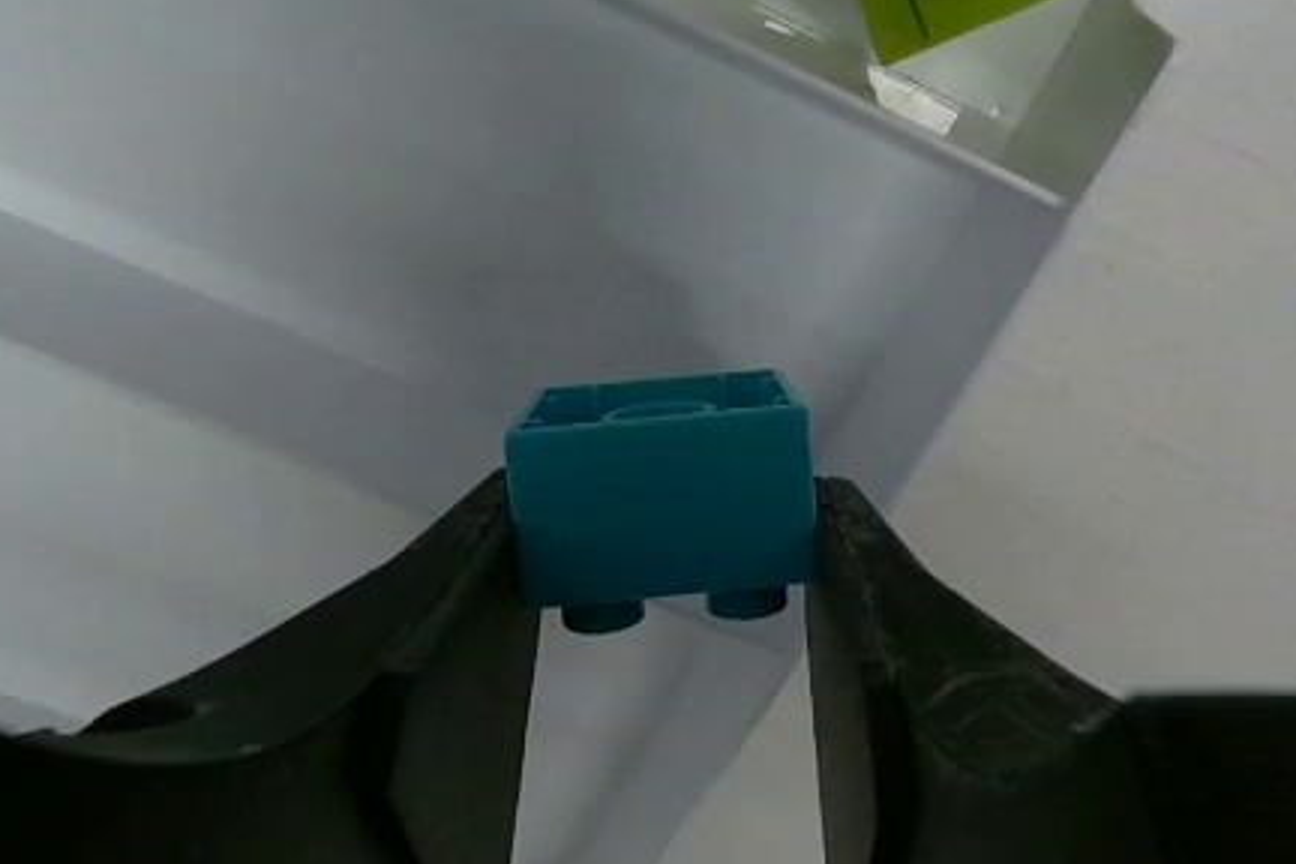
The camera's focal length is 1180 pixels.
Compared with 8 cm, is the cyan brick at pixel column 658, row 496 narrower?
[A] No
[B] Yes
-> B
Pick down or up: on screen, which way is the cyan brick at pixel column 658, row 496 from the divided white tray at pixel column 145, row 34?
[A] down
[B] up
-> A
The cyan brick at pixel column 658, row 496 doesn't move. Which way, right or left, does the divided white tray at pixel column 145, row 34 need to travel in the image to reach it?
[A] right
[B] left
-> A
